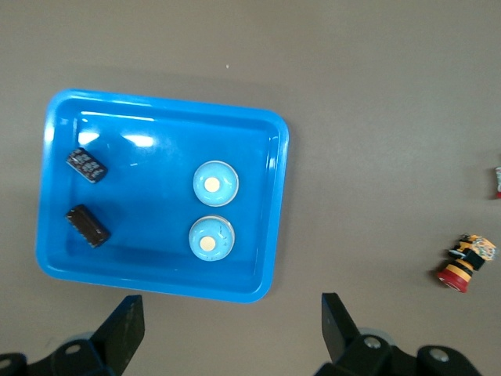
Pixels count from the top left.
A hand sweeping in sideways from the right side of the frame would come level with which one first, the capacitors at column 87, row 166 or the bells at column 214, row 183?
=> The bells
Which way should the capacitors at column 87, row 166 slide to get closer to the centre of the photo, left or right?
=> Right
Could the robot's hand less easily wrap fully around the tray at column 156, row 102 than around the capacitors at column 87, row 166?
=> Yes
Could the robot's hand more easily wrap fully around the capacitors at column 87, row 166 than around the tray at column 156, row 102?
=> Yes
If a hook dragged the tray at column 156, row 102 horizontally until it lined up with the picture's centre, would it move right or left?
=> Right
